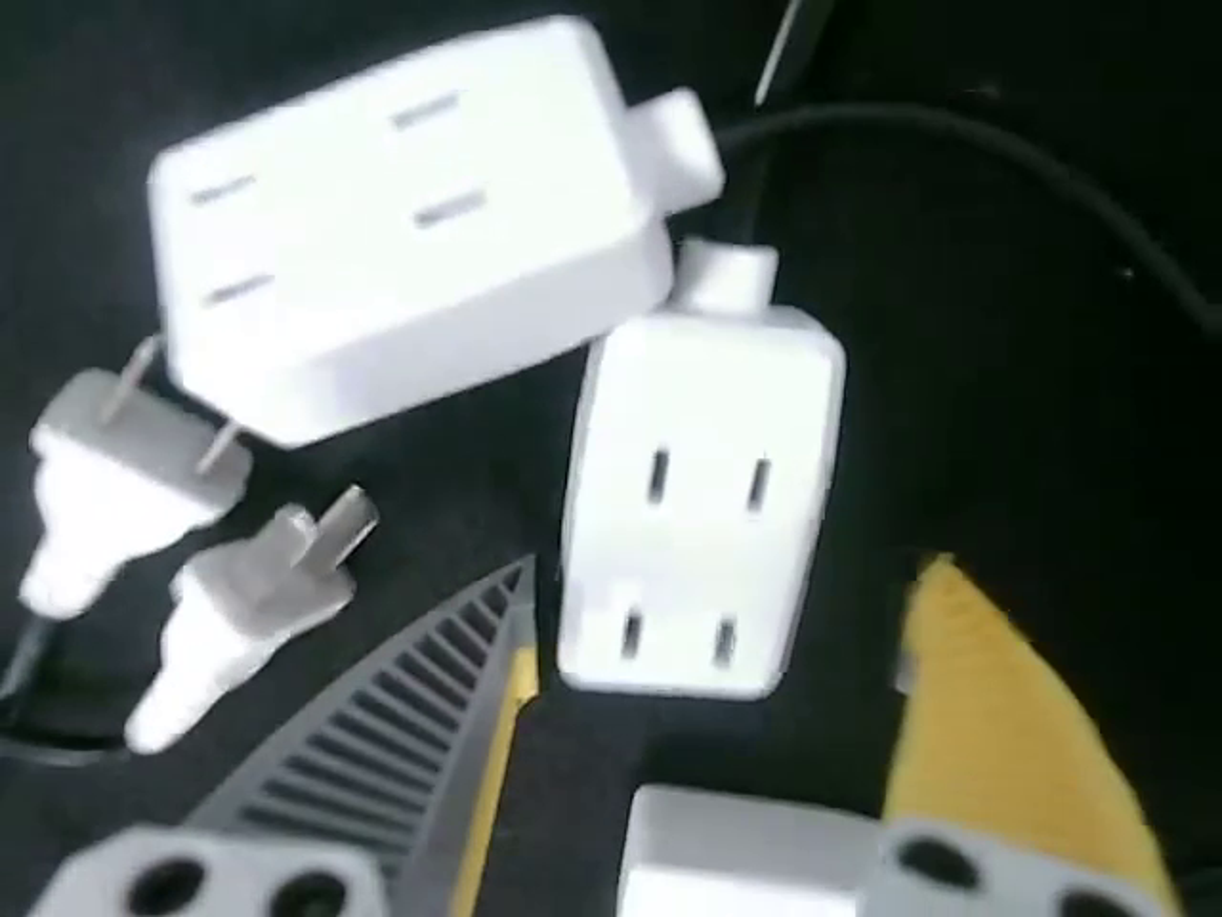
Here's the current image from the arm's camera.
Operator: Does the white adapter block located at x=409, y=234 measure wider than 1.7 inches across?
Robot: No.
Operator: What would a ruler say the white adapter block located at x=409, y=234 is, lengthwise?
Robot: 2.3 inches.
